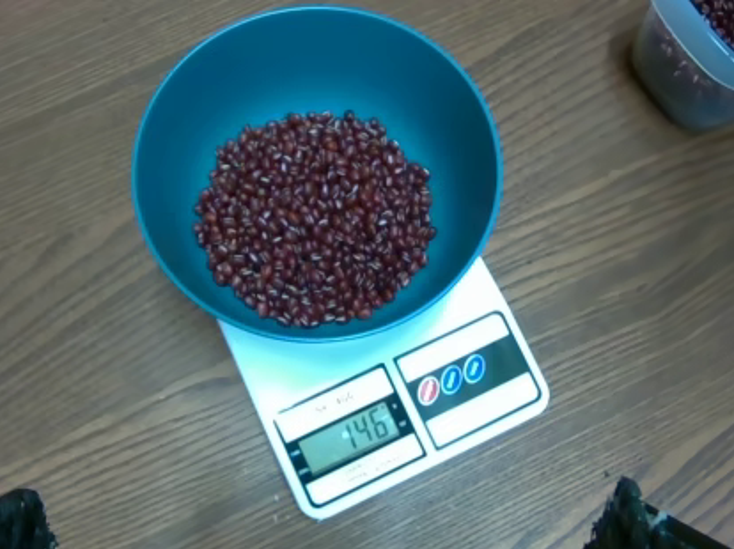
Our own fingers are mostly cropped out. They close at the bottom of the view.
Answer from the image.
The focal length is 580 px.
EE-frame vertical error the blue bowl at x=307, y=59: 63 mm up.
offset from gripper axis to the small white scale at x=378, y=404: 26 mm right and 110 mm down.
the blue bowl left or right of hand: Left.
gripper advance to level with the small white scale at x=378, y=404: 195 mm.
